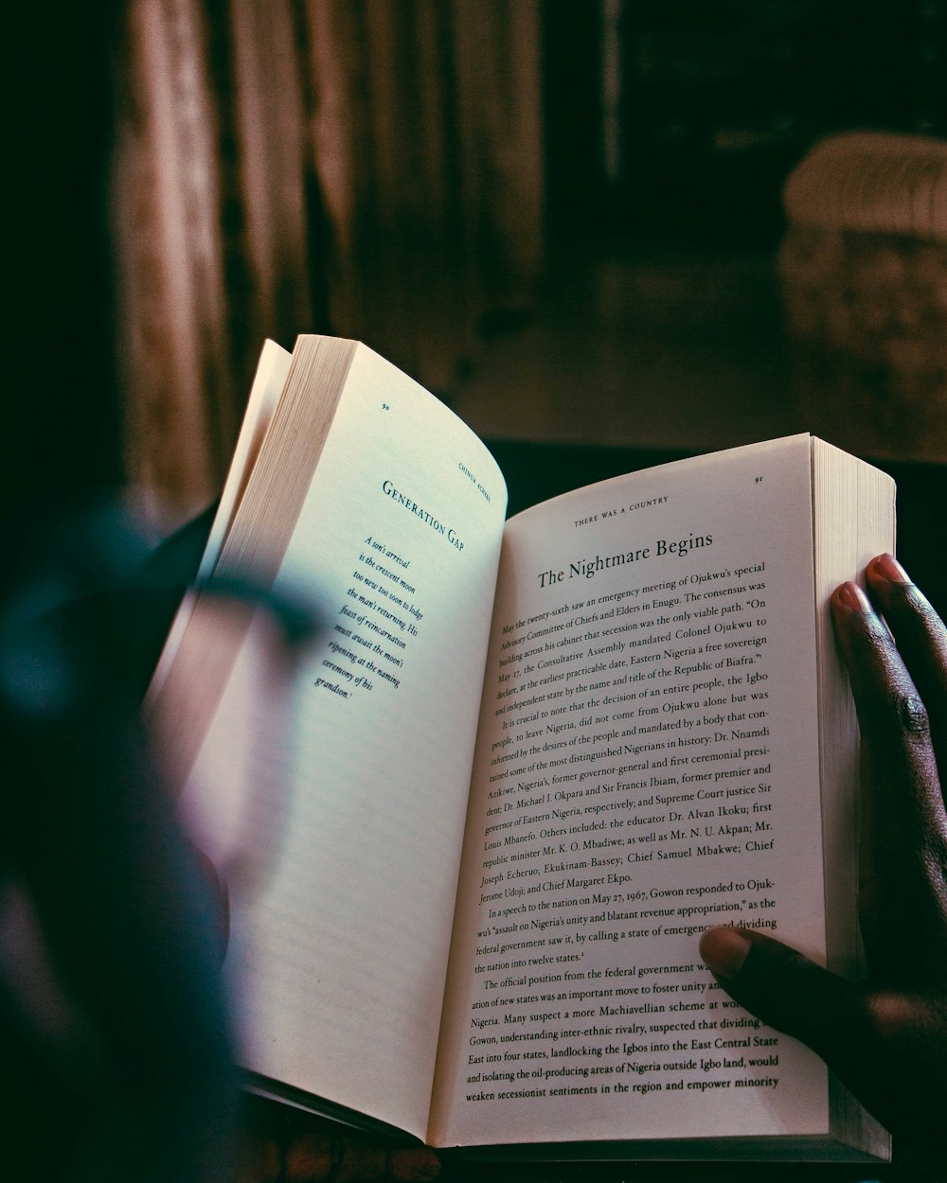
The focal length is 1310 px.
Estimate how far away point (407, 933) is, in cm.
34.7
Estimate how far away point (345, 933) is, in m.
0.333
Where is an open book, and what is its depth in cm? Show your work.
Pixel: (525, 774)
Opposite edges: (353, 342), (672, 1153)
Size in the image = sqrt((672 - 353)**2 + (1153 - 342)**2) = 871 px
Actual size ~ 23.0 cm
Depth = focal length * actual size / size in the image = 1310 * 23.0 / 871 = 34.6 cm
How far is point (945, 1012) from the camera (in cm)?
29.8
